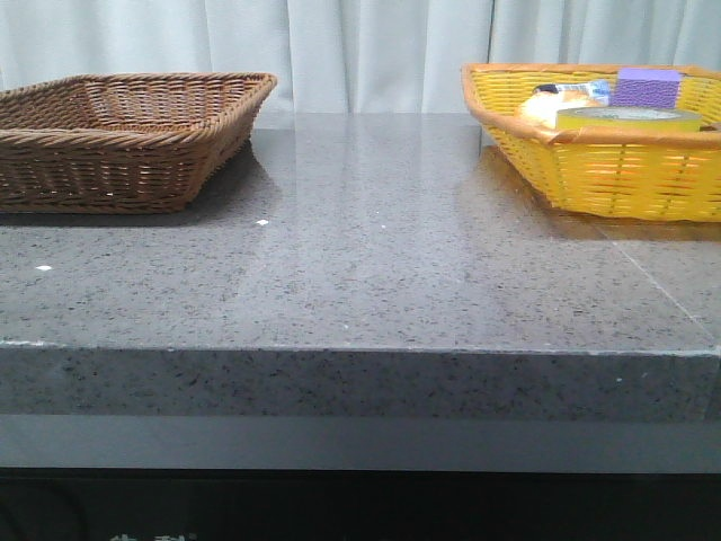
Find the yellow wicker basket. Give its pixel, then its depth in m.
(662, 174), 0.344 m
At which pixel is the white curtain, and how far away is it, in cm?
(322, 56), 80.0 cm
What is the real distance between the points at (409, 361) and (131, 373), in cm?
12.9
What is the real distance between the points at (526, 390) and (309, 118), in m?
0.668
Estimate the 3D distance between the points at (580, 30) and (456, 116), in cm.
21.6
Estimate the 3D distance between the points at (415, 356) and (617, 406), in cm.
9.9
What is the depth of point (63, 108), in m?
0.601
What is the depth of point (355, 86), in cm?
83.9
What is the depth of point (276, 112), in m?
0.839
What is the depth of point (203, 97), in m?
0.661
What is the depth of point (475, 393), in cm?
25.8
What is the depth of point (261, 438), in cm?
29.5
